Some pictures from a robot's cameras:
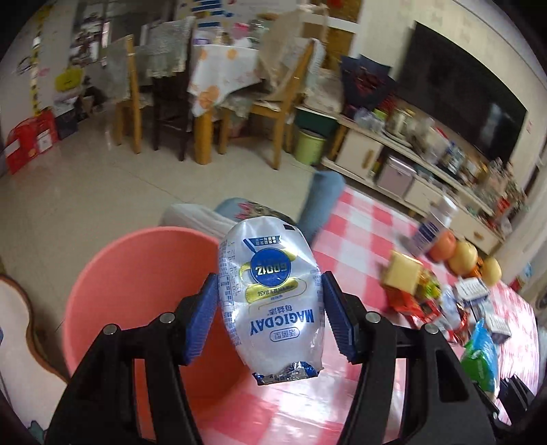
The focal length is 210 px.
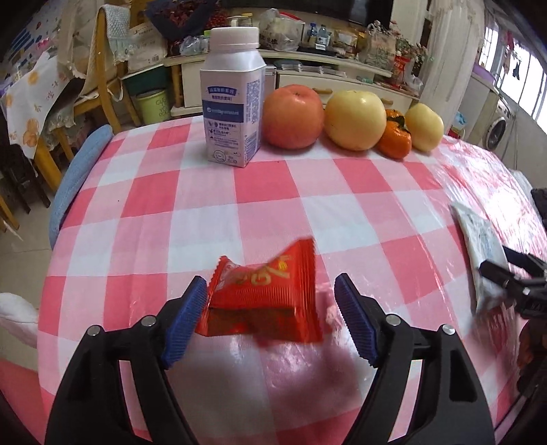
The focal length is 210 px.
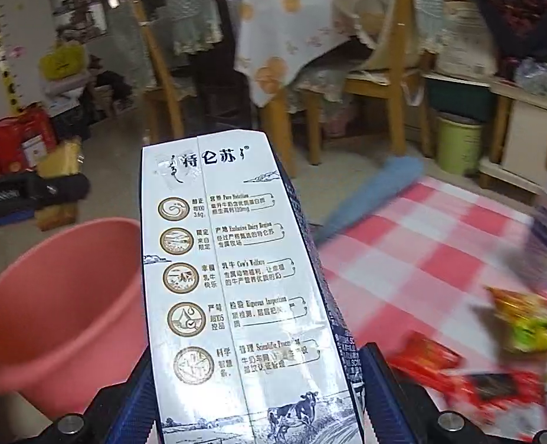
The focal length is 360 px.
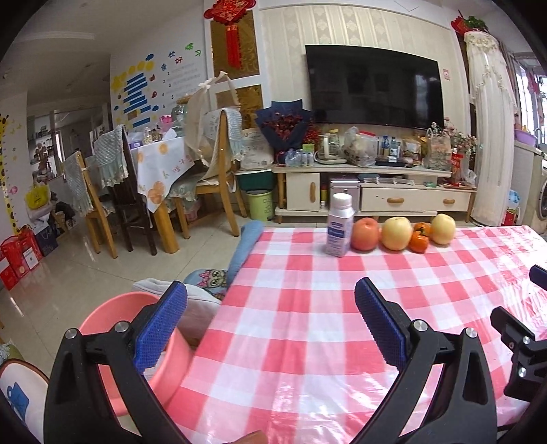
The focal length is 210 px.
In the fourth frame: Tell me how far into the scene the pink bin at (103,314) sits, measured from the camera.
approximately 261 mm
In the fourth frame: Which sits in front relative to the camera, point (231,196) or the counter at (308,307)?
the counter at (308,307)
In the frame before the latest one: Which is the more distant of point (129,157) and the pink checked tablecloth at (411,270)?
point (129,157)
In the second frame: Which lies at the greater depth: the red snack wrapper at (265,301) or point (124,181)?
point (124,181)
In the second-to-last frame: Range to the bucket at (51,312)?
approximately 363 mm
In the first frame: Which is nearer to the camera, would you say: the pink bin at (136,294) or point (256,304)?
point (256,304)
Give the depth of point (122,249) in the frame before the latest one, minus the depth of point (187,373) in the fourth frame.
155 mm
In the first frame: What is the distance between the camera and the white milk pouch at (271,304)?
approximately 97 mm
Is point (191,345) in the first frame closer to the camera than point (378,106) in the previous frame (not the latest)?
yes
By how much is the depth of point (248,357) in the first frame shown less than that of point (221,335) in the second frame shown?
23 mm
